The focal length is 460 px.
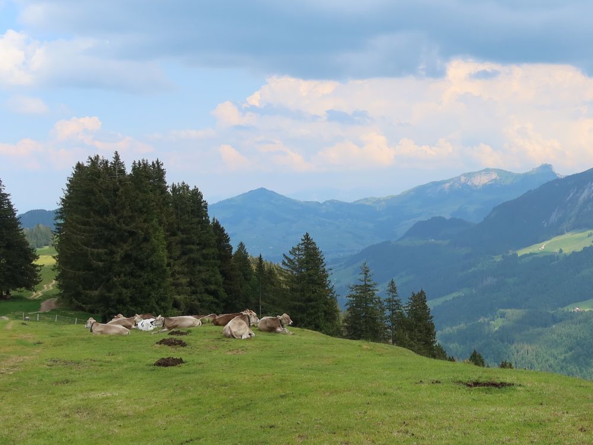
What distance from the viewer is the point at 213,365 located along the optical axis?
941 inches

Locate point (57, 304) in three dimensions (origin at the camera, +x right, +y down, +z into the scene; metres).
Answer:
(-28.22, 9.71, 54.84)

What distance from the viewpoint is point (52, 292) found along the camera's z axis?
7069 centimetres

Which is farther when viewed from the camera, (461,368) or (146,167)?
(146,167)

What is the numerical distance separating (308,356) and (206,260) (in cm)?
4598

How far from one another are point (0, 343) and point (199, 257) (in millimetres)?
39881

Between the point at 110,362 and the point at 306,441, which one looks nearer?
the point at 306,441

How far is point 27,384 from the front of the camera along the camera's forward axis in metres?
20.9

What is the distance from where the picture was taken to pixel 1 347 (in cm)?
2777

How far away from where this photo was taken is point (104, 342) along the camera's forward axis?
30.7 m

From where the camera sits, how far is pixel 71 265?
5144 cm

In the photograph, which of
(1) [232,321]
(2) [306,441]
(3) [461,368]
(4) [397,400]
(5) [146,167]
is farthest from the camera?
(5) [146,167]

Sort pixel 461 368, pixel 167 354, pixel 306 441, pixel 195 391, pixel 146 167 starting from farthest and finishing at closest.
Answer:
pixel 146 167
pixel 167 354
pixel 461 368
pixel 195 391
pixel 306 441

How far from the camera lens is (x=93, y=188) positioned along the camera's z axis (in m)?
50.3

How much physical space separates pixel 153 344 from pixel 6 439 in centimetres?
1518

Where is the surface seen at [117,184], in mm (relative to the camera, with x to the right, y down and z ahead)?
(-20104, -4301, 52156)

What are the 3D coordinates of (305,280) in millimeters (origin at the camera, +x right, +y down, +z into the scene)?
(1362, 8658, 68750)

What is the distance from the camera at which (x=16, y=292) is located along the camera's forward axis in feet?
225

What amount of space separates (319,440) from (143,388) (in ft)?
35.1

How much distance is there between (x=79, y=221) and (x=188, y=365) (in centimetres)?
3385

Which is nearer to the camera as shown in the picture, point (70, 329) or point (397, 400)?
point (397, 400)

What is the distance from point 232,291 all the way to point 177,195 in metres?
19.5

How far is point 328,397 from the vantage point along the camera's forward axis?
16.9 m
